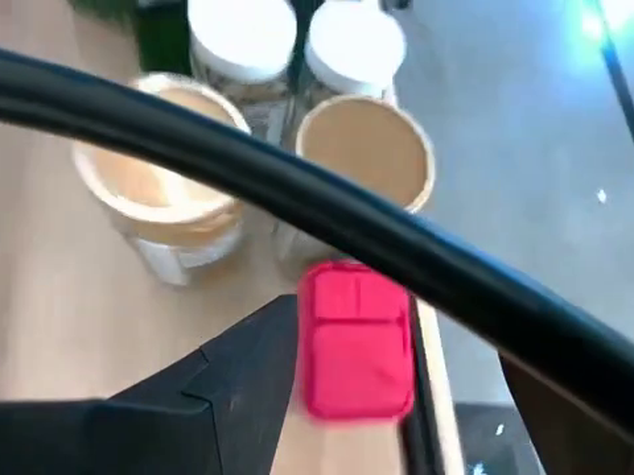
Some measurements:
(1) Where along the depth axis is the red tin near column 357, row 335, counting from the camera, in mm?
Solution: 175mm
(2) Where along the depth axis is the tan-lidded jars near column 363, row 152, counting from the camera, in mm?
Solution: 171mm
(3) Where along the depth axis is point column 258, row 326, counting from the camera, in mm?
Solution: 86mm
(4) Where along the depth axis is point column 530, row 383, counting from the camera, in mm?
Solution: 82mm
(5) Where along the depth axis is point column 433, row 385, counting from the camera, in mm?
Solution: 274mm
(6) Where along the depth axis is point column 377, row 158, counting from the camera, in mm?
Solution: 171mm
